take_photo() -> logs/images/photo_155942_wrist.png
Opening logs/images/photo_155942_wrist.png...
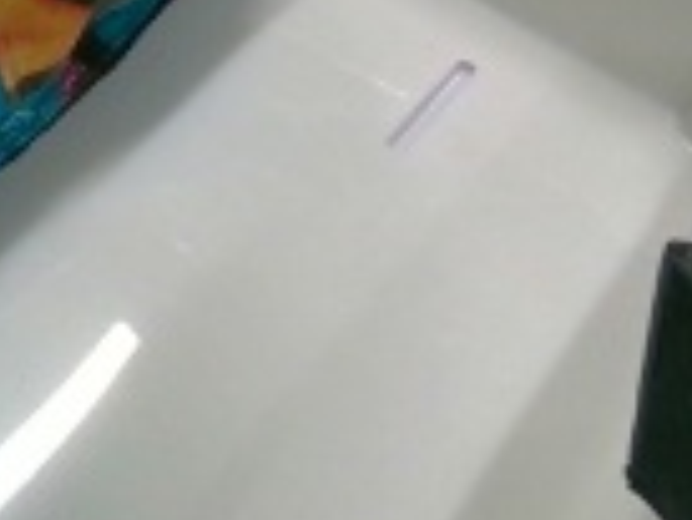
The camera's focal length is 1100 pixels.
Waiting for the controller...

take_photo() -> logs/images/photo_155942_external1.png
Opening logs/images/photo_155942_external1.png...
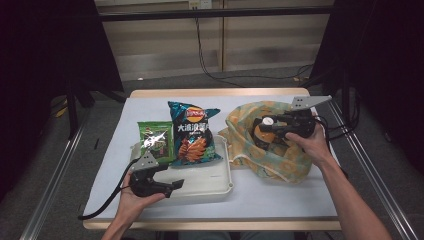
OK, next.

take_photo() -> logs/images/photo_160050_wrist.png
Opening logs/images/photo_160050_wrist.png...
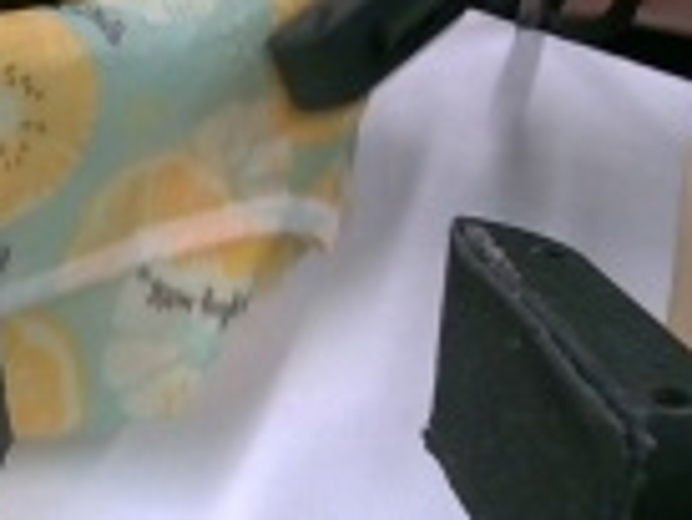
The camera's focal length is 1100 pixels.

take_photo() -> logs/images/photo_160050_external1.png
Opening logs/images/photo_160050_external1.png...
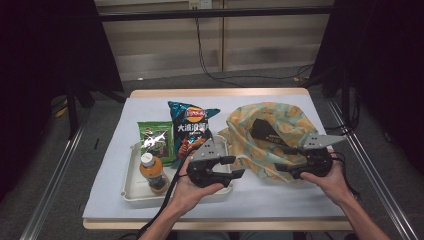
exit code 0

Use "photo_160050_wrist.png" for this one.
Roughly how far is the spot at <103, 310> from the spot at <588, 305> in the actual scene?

0.145 m.

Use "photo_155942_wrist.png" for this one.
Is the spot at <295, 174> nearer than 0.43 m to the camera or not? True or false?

True.

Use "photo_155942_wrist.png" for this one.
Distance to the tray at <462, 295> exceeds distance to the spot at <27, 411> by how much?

0.039 m.

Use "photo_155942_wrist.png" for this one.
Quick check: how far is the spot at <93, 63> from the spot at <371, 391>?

0.071 m.

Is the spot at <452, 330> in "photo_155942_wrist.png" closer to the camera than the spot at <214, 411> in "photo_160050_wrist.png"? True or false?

True.

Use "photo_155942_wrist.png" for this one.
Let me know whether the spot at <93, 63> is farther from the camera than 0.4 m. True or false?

False.

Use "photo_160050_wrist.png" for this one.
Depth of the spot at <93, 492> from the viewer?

0.241 m.

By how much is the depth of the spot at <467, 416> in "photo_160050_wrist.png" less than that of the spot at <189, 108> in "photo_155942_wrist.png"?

0.105 m.

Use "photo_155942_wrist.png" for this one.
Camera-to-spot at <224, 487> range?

0.163 m.

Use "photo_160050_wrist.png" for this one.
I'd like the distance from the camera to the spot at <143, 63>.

0.200 m.

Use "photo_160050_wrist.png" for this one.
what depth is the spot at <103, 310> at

0.218 m.

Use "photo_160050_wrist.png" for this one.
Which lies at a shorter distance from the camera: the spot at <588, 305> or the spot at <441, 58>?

The spot at <588, 305>.

